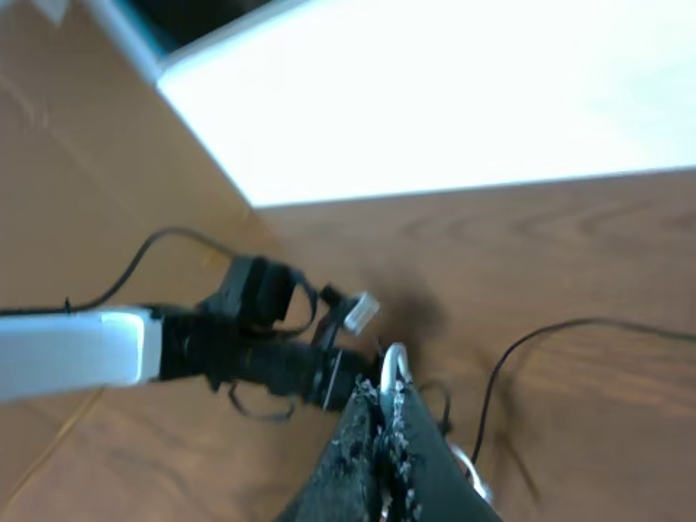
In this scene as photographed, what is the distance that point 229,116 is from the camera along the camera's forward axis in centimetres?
97.6

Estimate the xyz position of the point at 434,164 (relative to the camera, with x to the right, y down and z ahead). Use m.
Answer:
(0.149, -0.166, 0.802)

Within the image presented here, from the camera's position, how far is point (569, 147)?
649mm

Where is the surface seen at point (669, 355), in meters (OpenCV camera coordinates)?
(0.312, 0.092, 0.436)

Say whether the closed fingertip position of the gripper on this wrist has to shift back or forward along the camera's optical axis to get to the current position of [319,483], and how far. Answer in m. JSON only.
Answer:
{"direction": "back", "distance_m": 0.030}

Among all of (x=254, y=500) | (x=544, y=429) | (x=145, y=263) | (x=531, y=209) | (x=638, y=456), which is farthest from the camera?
(x=145, y=263)

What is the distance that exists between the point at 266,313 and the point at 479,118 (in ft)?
1.439

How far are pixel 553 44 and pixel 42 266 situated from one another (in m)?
0.903

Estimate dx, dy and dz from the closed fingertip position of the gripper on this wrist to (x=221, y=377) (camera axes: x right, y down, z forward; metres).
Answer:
(-0.121, 0.073, 0.344)

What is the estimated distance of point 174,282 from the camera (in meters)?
1.057

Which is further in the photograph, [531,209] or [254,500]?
[531,209]

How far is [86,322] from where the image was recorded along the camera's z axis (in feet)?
1.137

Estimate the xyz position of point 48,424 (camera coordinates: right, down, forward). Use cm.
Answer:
(-54.4, 29.7, 88.3)

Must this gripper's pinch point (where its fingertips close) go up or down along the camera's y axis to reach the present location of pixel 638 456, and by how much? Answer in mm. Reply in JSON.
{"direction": "down", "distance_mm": 136}

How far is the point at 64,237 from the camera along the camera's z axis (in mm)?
897

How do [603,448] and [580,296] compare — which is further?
[580,296]

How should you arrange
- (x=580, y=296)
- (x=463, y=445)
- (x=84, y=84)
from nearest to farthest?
(x=463, y=445) < (x=580, y=296) < (x=84, y=84)

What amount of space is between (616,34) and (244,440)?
68.8cm

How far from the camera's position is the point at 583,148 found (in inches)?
25.23

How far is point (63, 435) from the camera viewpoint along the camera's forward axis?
2.934 feet

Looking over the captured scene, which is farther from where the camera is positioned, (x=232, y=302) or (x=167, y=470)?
(x=167, y=470)

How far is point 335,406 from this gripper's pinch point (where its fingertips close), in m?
0.396

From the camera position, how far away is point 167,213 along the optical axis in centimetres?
104.1

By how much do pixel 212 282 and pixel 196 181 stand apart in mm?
243

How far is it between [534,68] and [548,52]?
2.8cm

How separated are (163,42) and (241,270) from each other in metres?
0.726

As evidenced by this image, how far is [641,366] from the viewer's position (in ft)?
1.456
